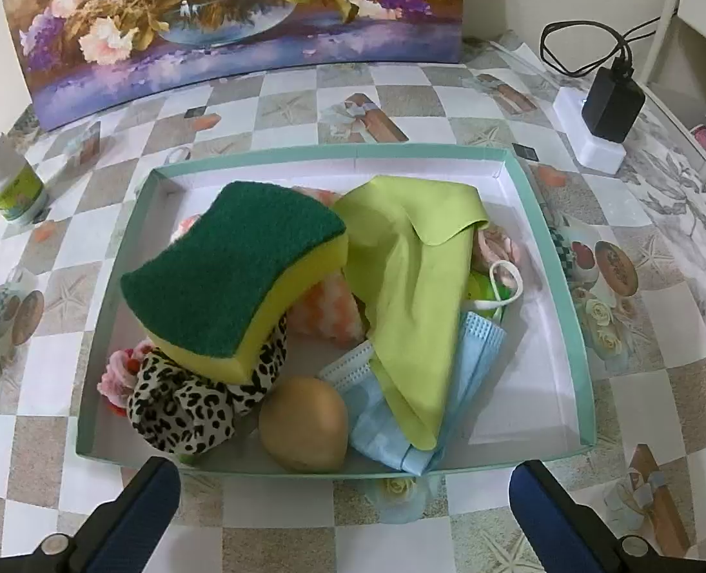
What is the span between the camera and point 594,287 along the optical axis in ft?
0.84

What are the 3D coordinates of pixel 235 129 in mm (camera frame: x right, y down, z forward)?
(-112, -158, 357)

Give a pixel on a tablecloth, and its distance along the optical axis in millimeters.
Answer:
[496,541], 168 millimeters

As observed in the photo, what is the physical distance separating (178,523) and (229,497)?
0.115 feet

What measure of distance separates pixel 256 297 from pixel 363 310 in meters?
0.08

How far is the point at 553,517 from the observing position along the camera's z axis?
0.07m

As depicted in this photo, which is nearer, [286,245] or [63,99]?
[286,245]

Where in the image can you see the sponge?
[238, 276]

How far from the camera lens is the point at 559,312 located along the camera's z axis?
22.3cm

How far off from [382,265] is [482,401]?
0.314 ft

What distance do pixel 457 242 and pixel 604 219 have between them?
7.36 inches

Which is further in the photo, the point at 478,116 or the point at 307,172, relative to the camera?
the point at 478,116

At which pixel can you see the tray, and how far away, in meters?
[559,276], 0.226 meters

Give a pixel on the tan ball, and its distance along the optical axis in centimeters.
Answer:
[305,425], 17.4 centimeters

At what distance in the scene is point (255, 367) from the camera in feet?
0.55

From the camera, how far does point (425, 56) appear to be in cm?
42.8

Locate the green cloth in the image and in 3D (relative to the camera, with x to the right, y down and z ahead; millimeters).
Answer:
[417, 302], at (33, 8, 201)

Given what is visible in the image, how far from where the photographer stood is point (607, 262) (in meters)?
0.27

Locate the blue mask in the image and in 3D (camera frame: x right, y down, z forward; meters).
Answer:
(470, 356), at (0.058, 0.033, 0.186)

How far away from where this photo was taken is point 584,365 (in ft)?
0.63

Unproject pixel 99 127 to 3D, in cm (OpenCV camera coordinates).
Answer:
(-31.7, -21.8, 40.3)

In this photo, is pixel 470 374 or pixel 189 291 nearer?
pixel 189 291

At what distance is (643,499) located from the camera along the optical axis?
0.565 ft
